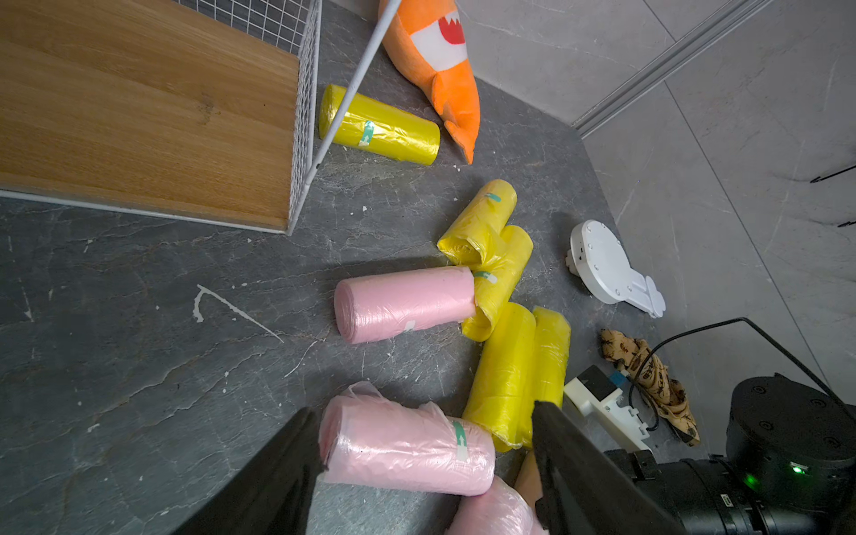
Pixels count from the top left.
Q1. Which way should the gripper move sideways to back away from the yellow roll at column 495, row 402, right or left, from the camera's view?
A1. Left

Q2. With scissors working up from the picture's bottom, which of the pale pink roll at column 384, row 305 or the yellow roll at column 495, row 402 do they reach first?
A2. The yellow roll

